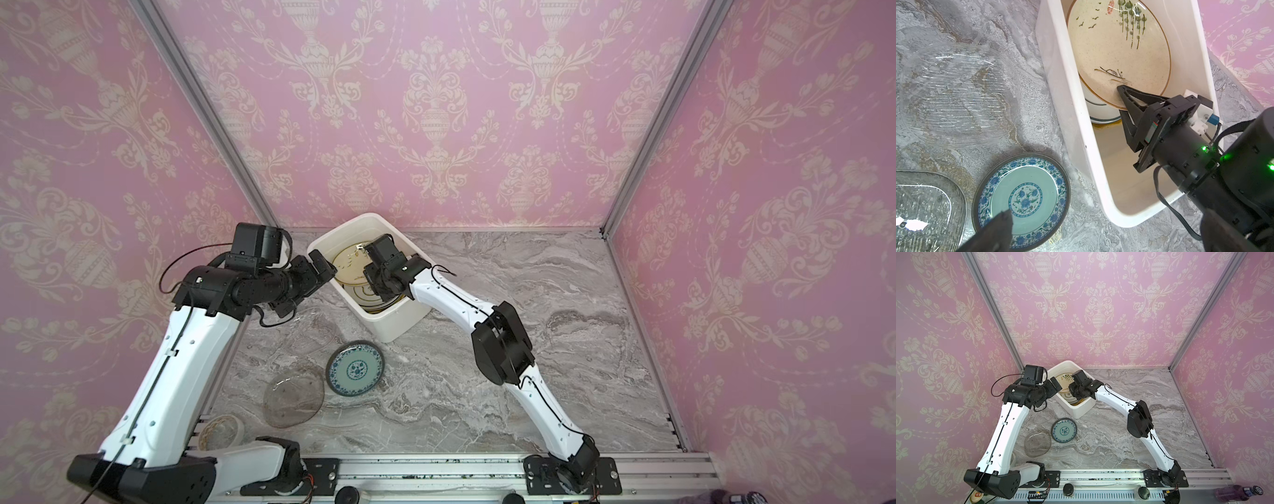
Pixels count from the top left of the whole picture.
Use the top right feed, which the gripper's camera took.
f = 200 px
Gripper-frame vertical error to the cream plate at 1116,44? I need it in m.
Up by 0.035 m.
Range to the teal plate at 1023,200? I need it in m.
Approx. 0.335 m.
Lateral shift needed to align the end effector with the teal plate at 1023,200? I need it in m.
Left by 0.139 m.
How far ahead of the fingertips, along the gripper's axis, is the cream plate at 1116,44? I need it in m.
Approx. 0.260 m.
